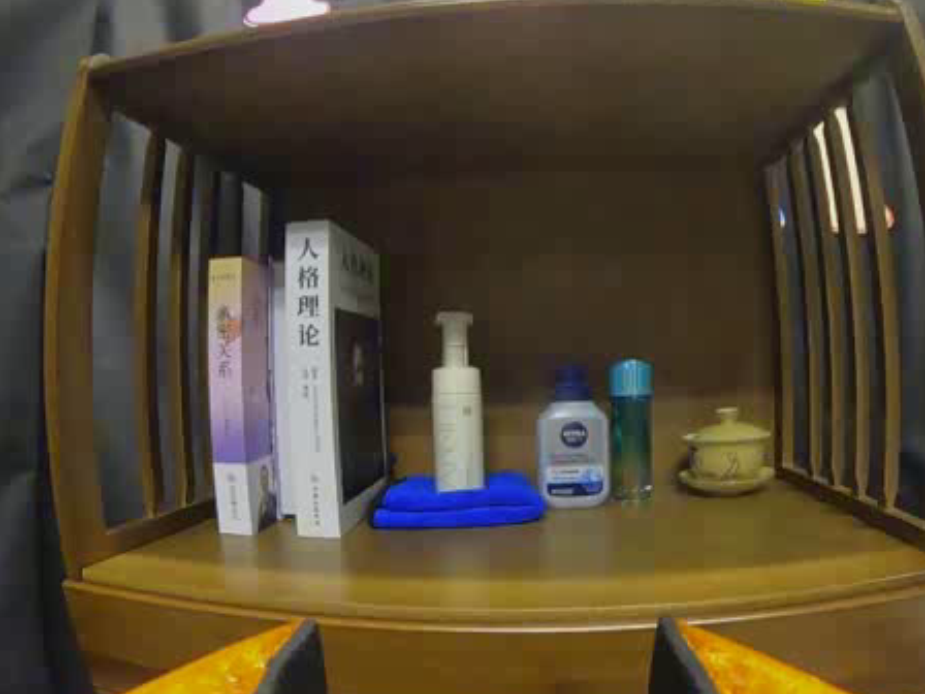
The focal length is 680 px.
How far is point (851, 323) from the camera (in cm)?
47.0
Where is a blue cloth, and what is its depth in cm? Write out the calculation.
Location: (502, 505)
Edge pixels: (378, 503), (541, 499)
Apparent span = sqrt((541 - 378)^2 + (503 - 499)^2) = 163 px
Actual span: about 12.9 cm
Depth = focal length * actual span / apparent span = 680 * 12.9 / 163 = 53.8 cm
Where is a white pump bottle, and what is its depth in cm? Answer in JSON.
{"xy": [457, 381], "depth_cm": 58.1}
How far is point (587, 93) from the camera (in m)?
0.49
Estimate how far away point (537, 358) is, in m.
0.68
